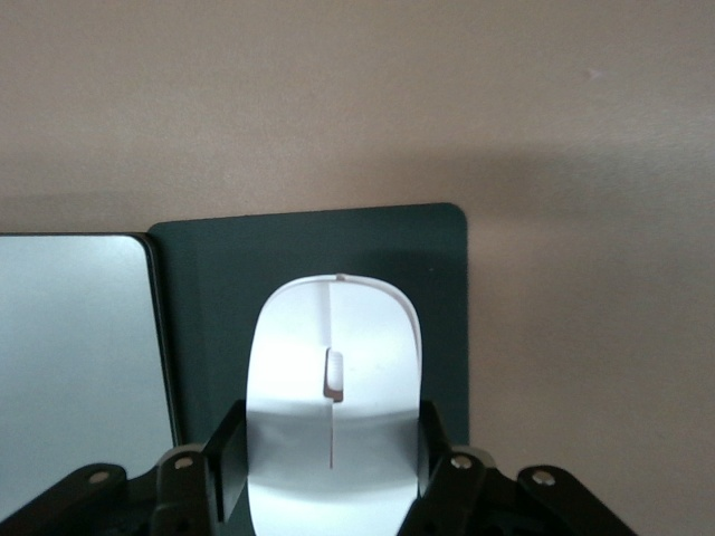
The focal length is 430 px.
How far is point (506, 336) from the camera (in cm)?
22.4
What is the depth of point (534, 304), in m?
0.220
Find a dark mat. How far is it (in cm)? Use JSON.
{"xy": [211, 289], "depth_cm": 22.5}
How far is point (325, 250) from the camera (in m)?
0.217
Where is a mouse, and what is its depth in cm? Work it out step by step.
Pixel: (333, 390)
Edge pixels: (246, 404), (418, 404)
Size in pixels = 418 - 246 = 172 px
Real size: about 5.7 cm
Distance from the camera = focal length * real size / size in pixels = 430 * 5.7 / 172 = 14.2 cm
